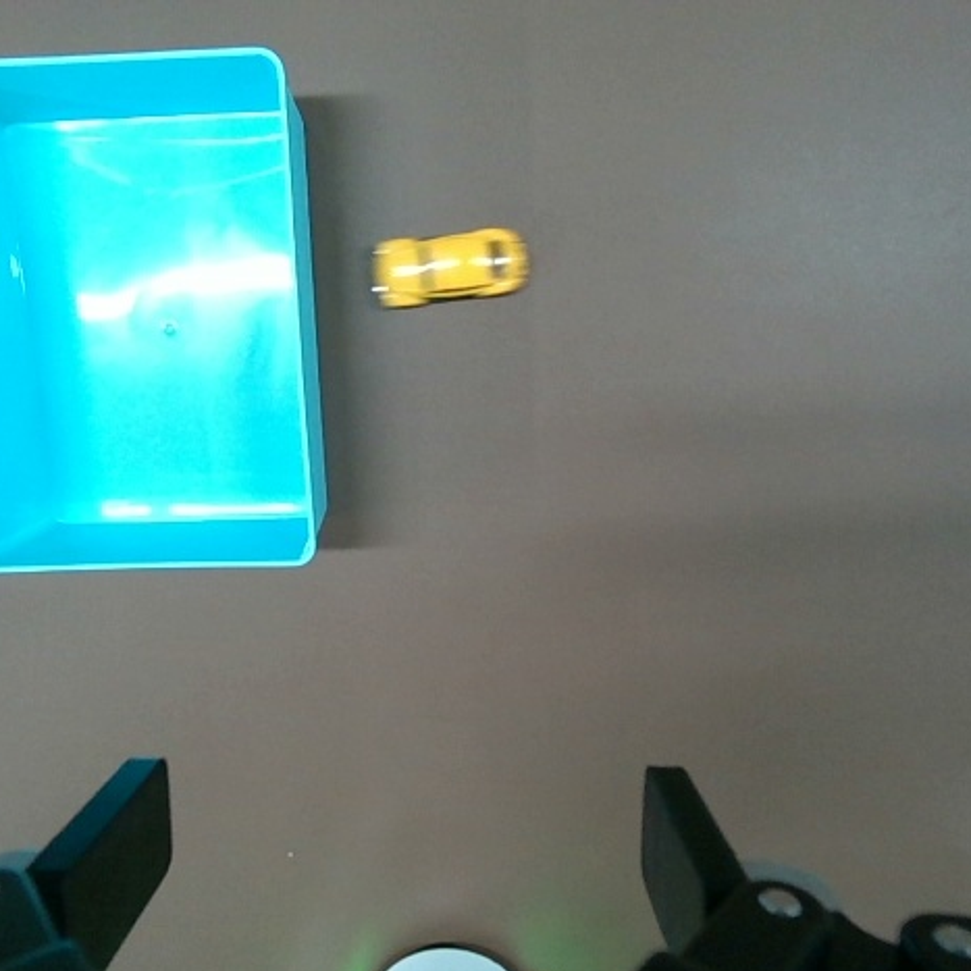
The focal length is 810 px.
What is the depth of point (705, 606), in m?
0.650
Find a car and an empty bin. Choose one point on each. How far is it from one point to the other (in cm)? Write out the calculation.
Car: at (450, 265), depth ≈ 57.5 cm
Empty bin: at (119, 377), depth ≈ 62.1 cm
Difference in the image plane ≈ 26.6 cm
Depth difference = 62.1 - 57.5 = 4.6 cm
Straight-line distance = √(difference in the image plane² + depth difference²) = √(26.6² + 4.6²) = 27.0 cm
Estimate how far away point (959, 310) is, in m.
0.599
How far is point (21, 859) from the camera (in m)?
0.709
